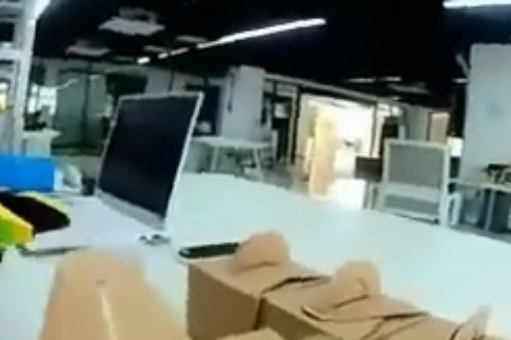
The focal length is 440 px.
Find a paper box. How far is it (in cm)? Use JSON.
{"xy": [229, 287], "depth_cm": 34.9}
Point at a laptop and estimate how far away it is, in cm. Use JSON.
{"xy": [146, 152], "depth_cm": 81.9}
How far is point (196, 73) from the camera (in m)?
5.357
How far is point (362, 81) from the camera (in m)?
5.089
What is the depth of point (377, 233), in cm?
97.9
